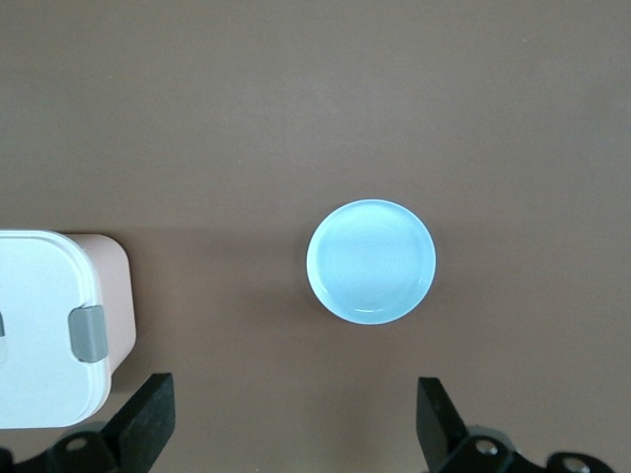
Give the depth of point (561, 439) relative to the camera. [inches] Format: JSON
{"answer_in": 25.6}
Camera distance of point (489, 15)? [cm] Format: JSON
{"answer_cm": 54.9}
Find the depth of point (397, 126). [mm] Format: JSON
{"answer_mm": 578}
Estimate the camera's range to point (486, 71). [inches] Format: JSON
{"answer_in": 22.1}
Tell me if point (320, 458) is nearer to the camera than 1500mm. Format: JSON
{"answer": true}
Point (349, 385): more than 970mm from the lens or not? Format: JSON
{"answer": false}
